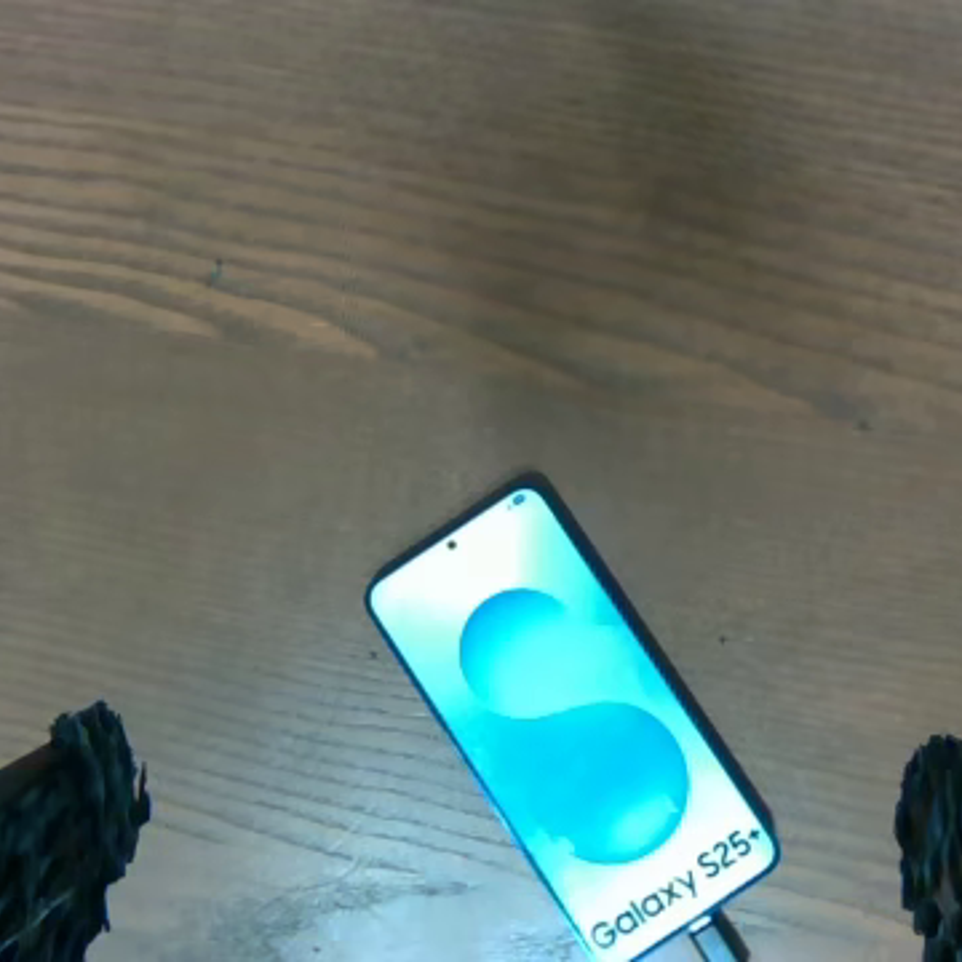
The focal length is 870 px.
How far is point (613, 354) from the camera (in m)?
0.318
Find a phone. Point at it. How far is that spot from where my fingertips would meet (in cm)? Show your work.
Where the fingertips would meet: at (508, 790), depth ≈ 9.5 cm
Phone: at (607, 773), depth ≈ 29.6 cm
Ahead = object depth − fingertip depth = 29.6 − 9.5 = 20.1 cm
Right of the fingertips ≈ 3.2 cm
Down from the fingertips ≈ 6.6 cm
Straight-line distance = √(ahead² + right² + down²) = √(20.1² + 3.2² + 6.6²) = 21.4 cm
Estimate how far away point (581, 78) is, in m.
0.329
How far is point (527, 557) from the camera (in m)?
0.303
